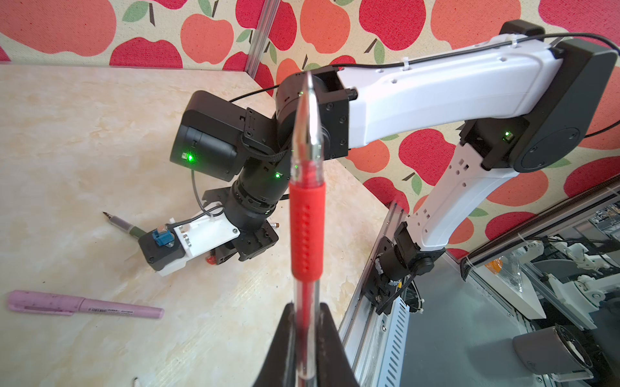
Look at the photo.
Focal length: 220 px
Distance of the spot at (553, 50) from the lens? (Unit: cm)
19.4 centimeters
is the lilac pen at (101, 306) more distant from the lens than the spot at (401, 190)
no
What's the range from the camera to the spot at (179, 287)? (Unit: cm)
29.9 centimeters
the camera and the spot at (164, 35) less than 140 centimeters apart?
yes
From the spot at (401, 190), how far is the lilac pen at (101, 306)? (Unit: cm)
76.2 centimeters
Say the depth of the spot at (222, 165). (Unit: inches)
8.2 inches
